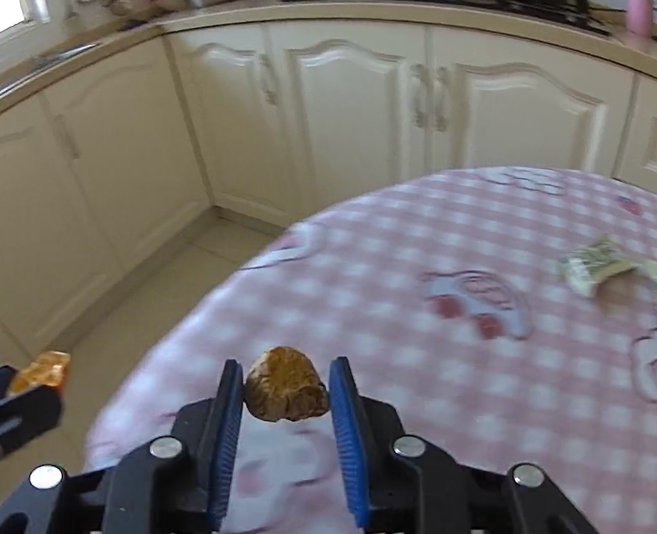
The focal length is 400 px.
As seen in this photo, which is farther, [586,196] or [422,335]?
[586,196]

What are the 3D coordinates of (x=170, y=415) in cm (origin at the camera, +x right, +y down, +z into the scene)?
(-7.6, 7.4, 17.6)

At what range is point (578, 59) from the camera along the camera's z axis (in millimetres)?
522

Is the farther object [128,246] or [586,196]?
[128,246]

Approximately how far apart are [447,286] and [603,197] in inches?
7.40

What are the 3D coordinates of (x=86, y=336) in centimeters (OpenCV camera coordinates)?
(-77.3, 22.6, 110.2)

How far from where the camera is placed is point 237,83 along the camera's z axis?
0.99 meters

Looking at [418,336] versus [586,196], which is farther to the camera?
[586,196]

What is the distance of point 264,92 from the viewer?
3.168 feet

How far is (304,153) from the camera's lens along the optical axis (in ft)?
3.42

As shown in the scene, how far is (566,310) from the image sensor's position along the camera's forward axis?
0.20m

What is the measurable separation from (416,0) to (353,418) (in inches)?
32.19

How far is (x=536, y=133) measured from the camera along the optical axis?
0.66 m

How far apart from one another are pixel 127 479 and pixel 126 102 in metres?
1.17

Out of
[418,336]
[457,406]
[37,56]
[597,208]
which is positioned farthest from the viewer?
[37,56]

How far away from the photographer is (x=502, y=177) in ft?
1.00

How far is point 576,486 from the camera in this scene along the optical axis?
0.438ft

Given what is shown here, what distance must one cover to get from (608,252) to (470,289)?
0.11 meters

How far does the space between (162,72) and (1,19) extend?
0.90m

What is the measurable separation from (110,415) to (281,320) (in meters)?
0.11

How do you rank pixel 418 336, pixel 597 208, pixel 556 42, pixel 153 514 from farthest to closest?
pixel 556 42 → pixel 597 208 → pixel 418 336 → pixel 153 514

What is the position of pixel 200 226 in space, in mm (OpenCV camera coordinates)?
(-471, -151, 1421)

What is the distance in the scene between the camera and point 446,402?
0.574 ft
